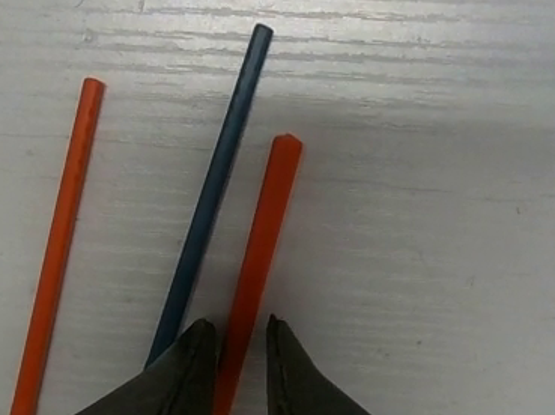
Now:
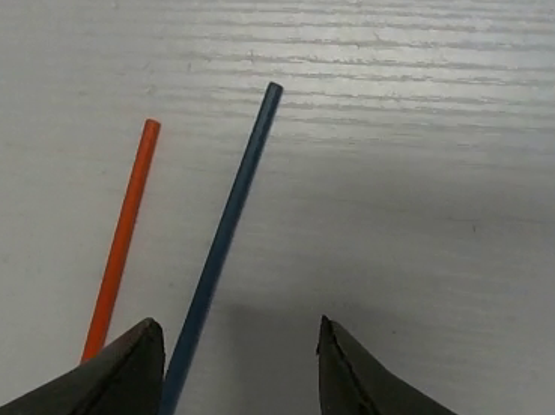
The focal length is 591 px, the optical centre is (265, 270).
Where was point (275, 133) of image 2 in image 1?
[263, 93]
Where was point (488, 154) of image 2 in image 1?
[537, 116]
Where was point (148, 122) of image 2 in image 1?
[87, 83]
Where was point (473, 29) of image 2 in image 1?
out of view
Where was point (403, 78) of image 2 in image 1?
[432, 18]
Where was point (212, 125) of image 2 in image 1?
[177, 85]
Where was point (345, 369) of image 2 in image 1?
on the gripper
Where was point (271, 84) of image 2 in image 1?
[258, 27]
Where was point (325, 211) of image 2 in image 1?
[331, 195]
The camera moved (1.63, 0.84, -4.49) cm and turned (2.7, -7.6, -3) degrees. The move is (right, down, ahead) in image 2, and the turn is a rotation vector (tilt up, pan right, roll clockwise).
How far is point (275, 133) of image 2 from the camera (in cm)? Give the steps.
Match in image 1: (263, 93)
Lens distortion: small
Corrected for the turn = (263, 93) rotated by (-2.7, 7.6, 3) degrees = (350, 124)
Disparity in x = 350 − 275 = 75 px
Pixels from centre = 350 − 265 = 85 px
Depth = (focal length × move right − pixels from centre × move ahead) ÷ disparity = (591 × 1.63 − 85 × (-4.49)) ÷ 75 = (963.33 − (-381.65)) ÷ 75 = 1344.98 ÷ 75 = 17.9 cm
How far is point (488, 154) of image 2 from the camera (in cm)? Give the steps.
Match in image 1: (537, 116)
Lens distortion: small
Corrected for the turn = (537, 116) rotated by (-2.7, 7.6, 3) degrees = (643, 152)
Disparity in x = 643 − 488 = 155 px
Pixels from centre = 643 − 265 = 378 px
Depth = (focal length × move right − pixels from centre × move ahead) ÷ disparity = (591 × 1.63 − 378 × (-4.49)) ÷ 155 = (963.33 − (-1697.22)) ÷ 155 = 2660.55 ÷ 155 = 17.2 cm
